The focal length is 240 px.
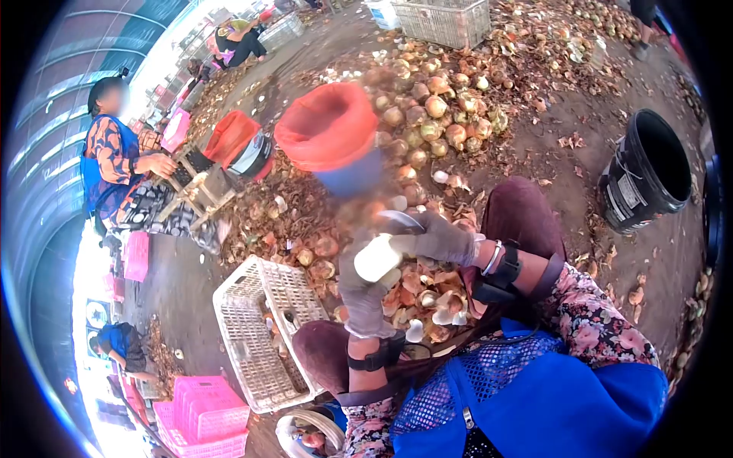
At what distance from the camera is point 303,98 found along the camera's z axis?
0.781 metres

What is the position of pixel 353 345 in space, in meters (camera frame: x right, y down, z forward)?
(-0.017, 0.203, 0.324)

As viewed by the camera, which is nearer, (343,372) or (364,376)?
(364,376)

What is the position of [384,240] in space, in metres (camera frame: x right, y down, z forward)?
(0.028, 0.036, 0.335)

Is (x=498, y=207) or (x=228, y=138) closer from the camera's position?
(x=498, y=207)

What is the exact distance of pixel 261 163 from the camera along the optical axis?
120.3 centimetres

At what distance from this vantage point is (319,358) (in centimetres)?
37.0

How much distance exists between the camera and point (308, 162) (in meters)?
0.716

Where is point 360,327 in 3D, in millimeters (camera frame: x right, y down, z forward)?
(-6, 167, 320)

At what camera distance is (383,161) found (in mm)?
868

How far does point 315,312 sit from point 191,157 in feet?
2.695

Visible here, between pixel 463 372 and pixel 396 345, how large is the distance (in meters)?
0.143

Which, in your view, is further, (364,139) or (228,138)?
(228,138)

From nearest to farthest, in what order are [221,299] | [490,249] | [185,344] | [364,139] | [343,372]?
[490,249] → [343,372] → [364,139] → [221,299] → [185,344]

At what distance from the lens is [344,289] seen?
0.338m

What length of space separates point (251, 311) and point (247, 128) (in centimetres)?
90.2

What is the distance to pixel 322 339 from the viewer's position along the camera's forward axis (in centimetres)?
39.4

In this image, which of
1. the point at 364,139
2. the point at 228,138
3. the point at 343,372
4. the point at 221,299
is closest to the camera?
the point at 343,372

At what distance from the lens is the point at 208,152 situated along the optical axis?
103.4 cm

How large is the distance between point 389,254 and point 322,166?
0.474 m

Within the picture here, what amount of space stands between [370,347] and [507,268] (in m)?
0.240

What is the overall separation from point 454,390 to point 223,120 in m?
1.454

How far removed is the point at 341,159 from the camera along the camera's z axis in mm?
710
